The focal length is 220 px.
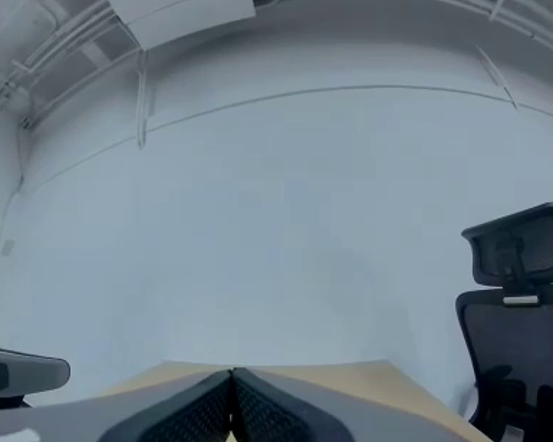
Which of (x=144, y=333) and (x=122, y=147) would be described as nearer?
(x=144, y=333)

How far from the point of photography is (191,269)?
2.768 ft

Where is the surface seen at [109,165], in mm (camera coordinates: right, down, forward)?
(-956, -372, 1070)

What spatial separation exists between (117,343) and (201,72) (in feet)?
5.265

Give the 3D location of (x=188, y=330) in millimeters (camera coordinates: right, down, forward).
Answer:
(-352, 443, 759)

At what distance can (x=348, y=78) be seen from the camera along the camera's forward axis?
3.600ft

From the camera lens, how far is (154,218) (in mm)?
933

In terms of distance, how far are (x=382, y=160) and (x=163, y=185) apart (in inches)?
39.78

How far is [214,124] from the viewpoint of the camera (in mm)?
1067

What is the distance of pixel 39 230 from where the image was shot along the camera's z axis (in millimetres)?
1008

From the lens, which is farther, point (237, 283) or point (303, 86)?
point (303, 86)

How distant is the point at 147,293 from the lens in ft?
2.697

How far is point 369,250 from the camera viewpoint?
823mm

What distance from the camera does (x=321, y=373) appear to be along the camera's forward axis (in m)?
0.614

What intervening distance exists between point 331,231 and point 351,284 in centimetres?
21.6

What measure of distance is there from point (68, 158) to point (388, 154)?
1.961 metres

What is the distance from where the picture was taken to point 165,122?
1.110 metres

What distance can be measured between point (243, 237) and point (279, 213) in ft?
0.575

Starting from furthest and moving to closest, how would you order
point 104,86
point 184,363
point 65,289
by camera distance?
point 104,86
point 65,289
point 184,363

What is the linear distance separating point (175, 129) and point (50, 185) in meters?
1.100

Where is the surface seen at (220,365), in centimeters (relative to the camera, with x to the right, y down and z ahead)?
(-20.7, 56.0, 70.6)

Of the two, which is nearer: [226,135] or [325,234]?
[325,234]

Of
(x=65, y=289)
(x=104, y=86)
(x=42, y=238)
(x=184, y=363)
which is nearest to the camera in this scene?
(x=184, y=363)
